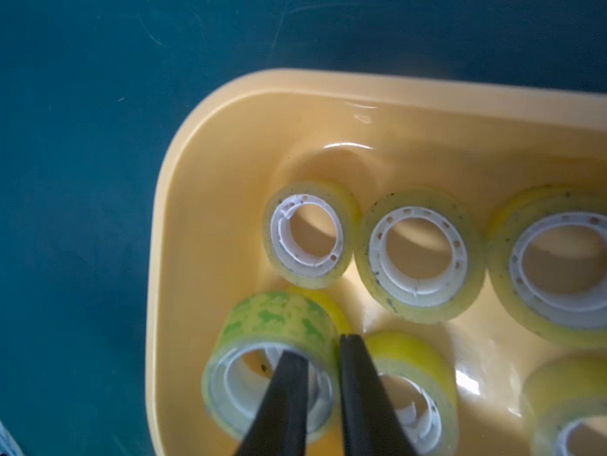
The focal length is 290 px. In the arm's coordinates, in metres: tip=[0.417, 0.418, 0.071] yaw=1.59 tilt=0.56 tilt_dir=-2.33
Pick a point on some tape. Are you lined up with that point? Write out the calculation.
Tape: at (599, 317)
Spot straight below the gripper: (352, 305)
Error right in the image: about 0.082 m
Error up in the image: about 0.016 m, after correcting for the viewing angle (in raw pixels, the point is below the landing spot)
Image right, in the arm's axes = (cos(yaw), sin(yaw)) = (cos(1.59), sin(1.59)) = (-0.019, 1.000)
Image up, in the arm's axes = (-sin(yaw), cos(yaw)) = (-1.000, -0.019)
Move = error right * image right + error up * image up = 0.082 * (-0.019, 1.000) + 0.016 * (-1.000, -0.019) = (-0.018, 0.082) m
Goal = tip + move = (0.417, 0.418) + (-0.018, 0.082) = (0.399, 0.500) m
Distance to move = sqrt((-0.018)^2 + 0.082^2) = 0.084 m
Lined up (within 0.02 m)? 0.084 >= 0.02, so no
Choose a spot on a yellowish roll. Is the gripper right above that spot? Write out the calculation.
Yellowish roll: at (579, 388)
Spot straight below the gripper: (352, 305)
Error right in the image: about 0.082 m
Error up in the image: about -0.011 m
Image right, in the arm's axes = (cos(yaw), sin(yaw)) = (cos(1.59), sin(1.59)) = (-0.019, 1.000)
Image up, in the arm's axes = (-sin(yaw), cos(yaw)) = (-1.000, -0.019)
Move = error right * image right + error up * image up = 0.082 * (-0.019, 1.000) + (-0.011) * (-1.000, -0.019) = (0.009, 0.082) m
Goal = tip + move = (0.417, 0.418) + (0.009, 0.082) = (0.426, 0.500) m
Distance to move = sqrt(0.009^2 + 0.082^2) = 0.082 m
Lined up (within 0.02 m)? 0.082 >= 0.02, so no
